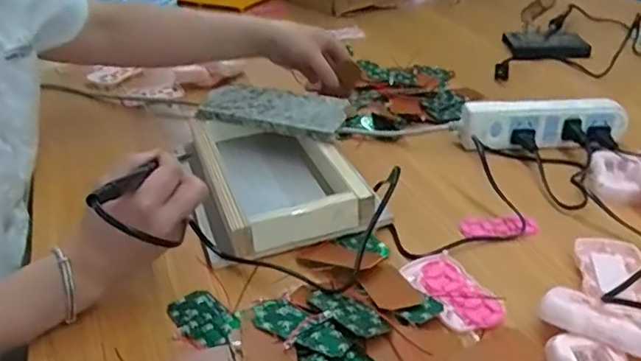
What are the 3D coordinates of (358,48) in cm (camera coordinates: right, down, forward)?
(7.3, -25.3, 113.2)

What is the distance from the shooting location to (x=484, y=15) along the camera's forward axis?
1368 mm

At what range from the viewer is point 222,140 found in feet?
2.367

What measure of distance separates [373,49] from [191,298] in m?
0.789

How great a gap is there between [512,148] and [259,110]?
30.9cm

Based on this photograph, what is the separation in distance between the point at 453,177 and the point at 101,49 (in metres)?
0.471

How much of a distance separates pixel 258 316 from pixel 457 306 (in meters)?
0.158

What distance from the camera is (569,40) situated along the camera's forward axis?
3.310ft

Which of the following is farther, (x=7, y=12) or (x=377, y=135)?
(x=377, y=135)

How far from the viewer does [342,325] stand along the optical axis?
16.96 inches

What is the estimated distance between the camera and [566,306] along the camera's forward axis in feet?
1.421

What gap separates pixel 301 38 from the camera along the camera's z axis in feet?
2.445

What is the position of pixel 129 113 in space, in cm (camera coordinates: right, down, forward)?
(-27.5, -9.7, 84.6)

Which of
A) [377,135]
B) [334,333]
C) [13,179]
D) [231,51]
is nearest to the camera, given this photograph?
[334,333]

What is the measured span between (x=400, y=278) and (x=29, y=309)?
29.7cm

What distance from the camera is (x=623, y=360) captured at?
0.410m

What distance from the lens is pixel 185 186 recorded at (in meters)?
0.470

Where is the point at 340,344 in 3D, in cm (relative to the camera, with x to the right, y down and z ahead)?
(1.4, 11.7, 42.0)

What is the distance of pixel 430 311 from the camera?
459 millimetres

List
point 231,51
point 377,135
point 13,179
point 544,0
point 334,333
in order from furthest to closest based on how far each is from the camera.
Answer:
point 544,0 > point 231,51 > point 377,135 > point 13,179 > point 334,333

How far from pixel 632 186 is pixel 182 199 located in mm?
456

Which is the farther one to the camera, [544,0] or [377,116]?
[544,0]

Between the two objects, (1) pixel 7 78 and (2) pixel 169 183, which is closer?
(2) pixel 169 183
